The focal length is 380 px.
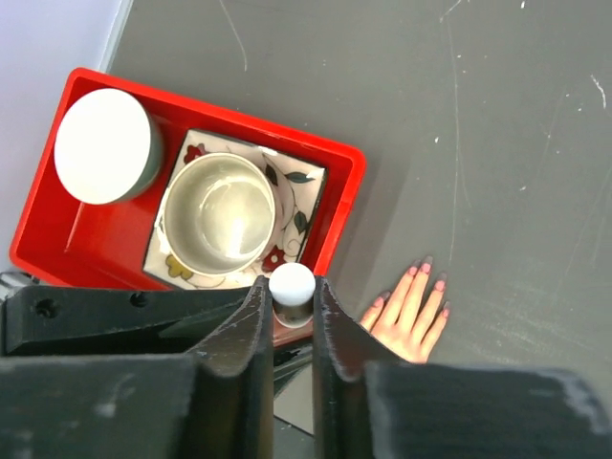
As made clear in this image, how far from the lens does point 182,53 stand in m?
0.565

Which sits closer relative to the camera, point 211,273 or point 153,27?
point 211,273

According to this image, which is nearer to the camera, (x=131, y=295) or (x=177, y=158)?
(x=131, y=295)

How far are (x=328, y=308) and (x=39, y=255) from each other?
585mm

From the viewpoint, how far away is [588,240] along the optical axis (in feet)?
1.340

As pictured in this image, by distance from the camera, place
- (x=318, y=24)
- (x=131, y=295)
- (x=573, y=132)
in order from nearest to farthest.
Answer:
(x=131, y=295), (x=573, y=132), (x=318, y=24)

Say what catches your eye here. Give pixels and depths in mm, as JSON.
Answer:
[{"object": "red tray", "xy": [342, 206], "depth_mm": 404}, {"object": "nails", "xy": [426, 263], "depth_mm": 449}]

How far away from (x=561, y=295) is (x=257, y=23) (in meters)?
0.527

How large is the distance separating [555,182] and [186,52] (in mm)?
531

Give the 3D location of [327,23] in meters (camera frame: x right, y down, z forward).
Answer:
(0.030, -0.285, 0.507)

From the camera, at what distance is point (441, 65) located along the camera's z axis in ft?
1.519

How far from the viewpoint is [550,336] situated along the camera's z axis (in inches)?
16.24

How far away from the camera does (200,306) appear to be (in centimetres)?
16.1

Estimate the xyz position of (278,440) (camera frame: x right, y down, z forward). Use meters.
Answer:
(-0.035, 0.271, 0.485)

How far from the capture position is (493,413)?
0.104 ft

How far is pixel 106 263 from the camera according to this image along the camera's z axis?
563mm

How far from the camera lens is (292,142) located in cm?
43.4

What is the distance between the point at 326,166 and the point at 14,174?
0.506 metres
